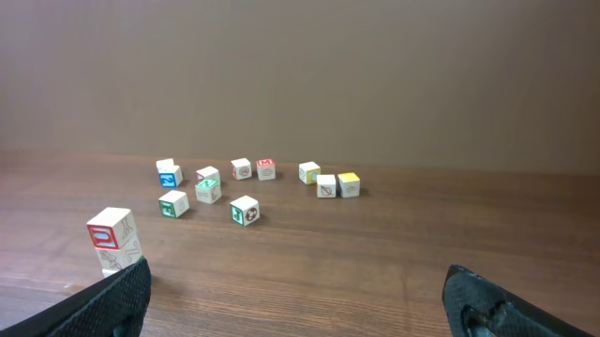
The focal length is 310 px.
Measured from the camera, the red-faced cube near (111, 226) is 29.5 cm away.
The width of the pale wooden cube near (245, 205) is 4.0 cm.
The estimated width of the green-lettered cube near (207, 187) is 3.9 cm.
